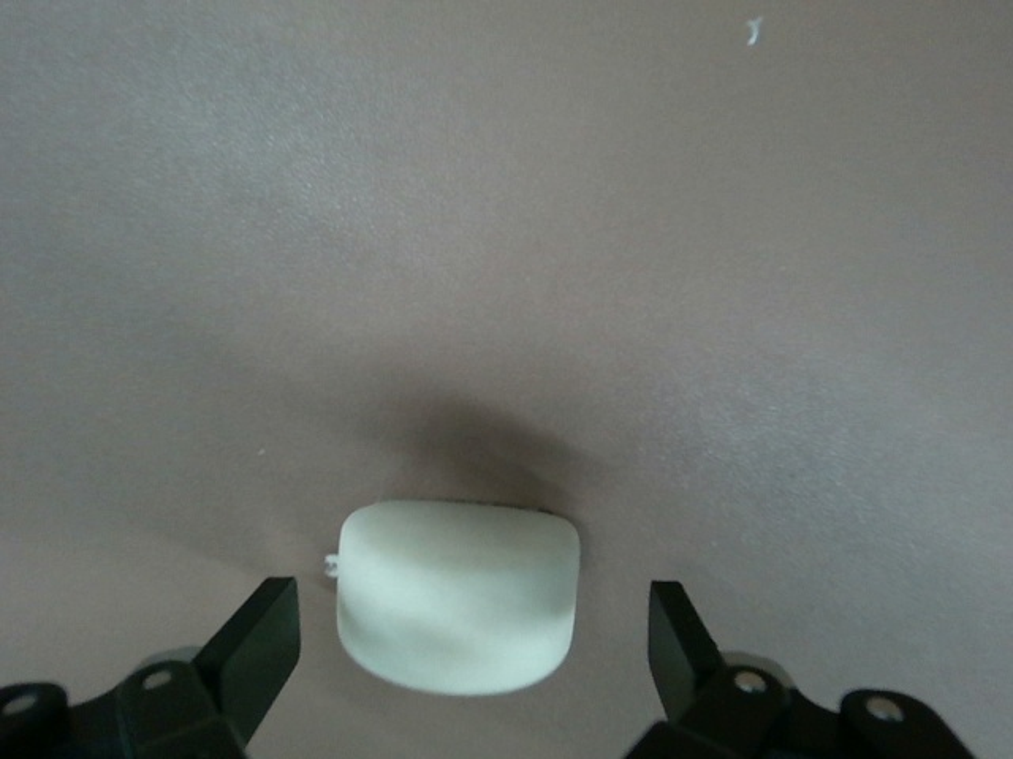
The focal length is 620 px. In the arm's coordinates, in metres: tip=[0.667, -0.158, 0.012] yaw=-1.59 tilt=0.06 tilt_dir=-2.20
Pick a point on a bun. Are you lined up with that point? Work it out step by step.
Bun: pixel (458, 596)
Where the gripper would land: (472, 617)
Offset right in the picture ~ -0.003 m
Offset up in the picture ~ 0.015 m
Picture right, in the arm's axes = (cos(yaw), sin(yaw)) = (cos(-1.59), sin(-1.59)) = (-0.019, -1.000)
Picture up, in the arm's axes = (-sin(yaw), cos(yaw)) = (1.000, -0.019)
Move = offset right * picture right + offset up * picture up = -0.003 * (-0.019, -1.000) + 0.015 * (1.000, -0.019) = (0.015, 0.003) m
Goal = tip + move = (0.667, -0.158) + (0.015, 0.003) = (0.682, -0.155) m
Length of the move = sqrt(0.015**2 + 0.003**2) = 0.015 m
Lined up (within 0.02 m)? 0.015 < 0.02, so yes
